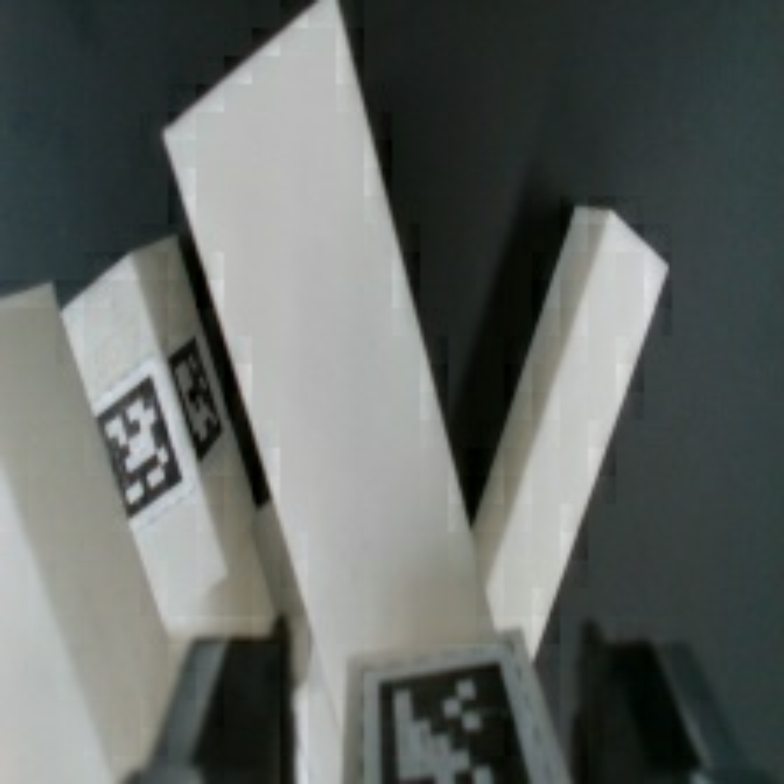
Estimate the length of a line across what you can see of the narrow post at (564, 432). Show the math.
Physical size ≈ 3.2 cm
Endpoints: (509, 414), (605, 446)
Size in pixels = √((605 - 509)² + (446 - 414)²) = 101 px
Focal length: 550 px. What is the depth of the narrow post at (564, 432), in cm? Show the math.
Distance = focal length × physical size / size in pixels = 550 × 3.2 / 101 = 17.4 cm
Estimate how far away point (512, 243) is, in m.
0.189
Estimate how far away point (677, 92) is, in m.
0.185
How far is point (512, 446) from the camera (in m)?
0.184
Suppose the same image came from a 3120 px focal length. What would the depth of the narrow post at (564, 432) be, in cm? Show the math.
Distance = focal length × physical size / size in pixels = 3120 × 3.2 / 101 = 98.9 cm
